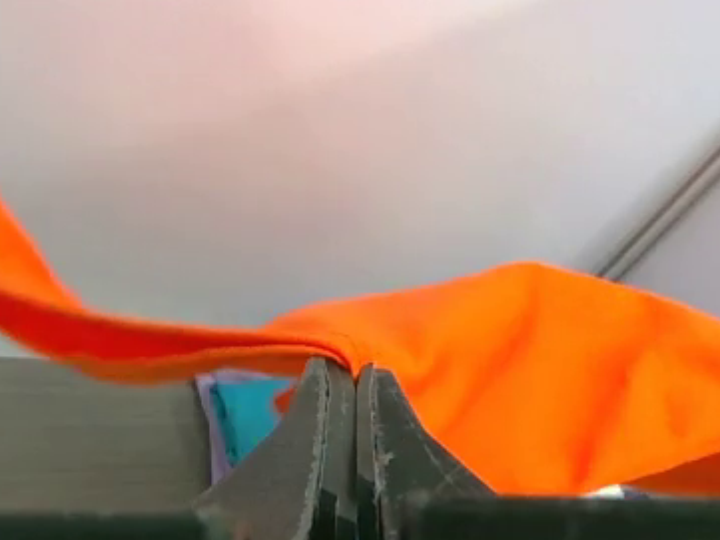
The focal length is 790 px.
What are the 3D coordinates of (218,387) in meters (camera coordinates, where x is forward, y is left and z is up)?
(0.819, 0.147, -0.123)

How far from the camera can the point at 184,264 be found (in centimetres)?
78.0

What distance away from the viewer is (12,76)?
0.58 metres

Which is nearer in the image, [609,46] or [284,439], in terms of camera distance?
[284,439]

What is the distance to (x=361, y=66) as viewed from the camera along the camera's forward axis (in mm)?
679

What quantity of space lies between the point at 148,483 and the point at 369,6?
488 millimetres

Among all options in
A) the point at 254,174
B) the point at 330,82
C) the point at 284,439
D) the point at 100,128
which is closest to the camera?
the point at 284,439

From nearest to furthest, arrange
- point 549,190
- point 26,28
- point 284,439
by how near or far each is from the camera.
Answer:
point 284,439 → point 26,28 → point 549,190

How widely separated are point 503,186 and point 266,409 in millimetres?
350

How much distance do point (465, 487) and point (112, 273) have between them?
717 mm

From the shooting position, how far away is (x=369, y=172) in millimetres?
774

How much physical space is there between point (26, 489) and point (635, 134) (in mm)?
718

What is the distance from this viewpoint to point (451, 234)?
88.9 cm

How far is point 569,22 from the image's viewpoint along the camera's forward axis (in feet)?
2.36

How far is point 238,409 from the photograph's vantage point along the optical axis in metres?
0.80

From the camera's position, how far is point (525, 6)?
0.69 meters

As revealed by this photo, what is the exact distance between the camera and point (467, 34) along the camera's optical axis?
69.1 centimetres

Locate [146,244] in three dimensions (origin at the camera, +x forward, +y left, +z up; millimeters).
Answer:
(743, 201, 24)

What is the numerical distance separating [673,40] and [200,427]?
0.63 metres

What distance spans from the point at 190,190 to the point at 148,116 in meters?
0.09

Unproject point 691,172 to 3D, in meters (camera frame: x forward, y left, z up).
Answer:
(0.959, -0.409, 0.120)

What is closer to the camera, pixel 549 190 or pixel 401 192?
pixel 401 192

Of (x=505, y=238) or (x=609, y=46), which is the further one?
(x=505, y=238)
